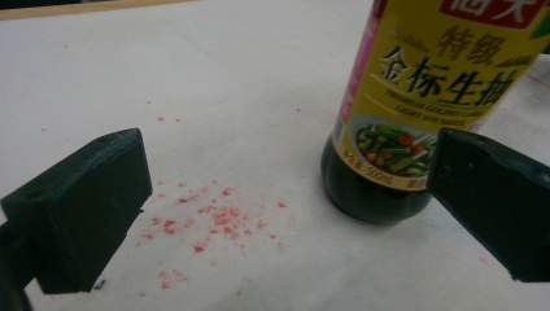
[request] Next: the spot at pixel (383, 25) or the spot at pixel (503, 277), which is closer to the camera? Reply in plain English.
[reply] Comparing how far the spot at pixel (383, 25) and the spot at pixel (503, 277) are from the camera, the nearer is the spot at pixel (383, 25).
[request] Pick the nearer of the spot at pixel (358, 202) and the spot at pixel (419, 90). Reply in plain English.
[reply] In this photo, of the spot at pixel (358, 202) and the spot at pixel (419, 90), the one closer to the camera is the spot at pixel (419, 90).
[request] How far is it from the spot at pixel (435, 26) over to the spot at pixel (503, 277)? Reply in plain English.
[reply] From the spot at pixel (435, 26) to the spot at pixel (503, 277) it is 20.2 cm.
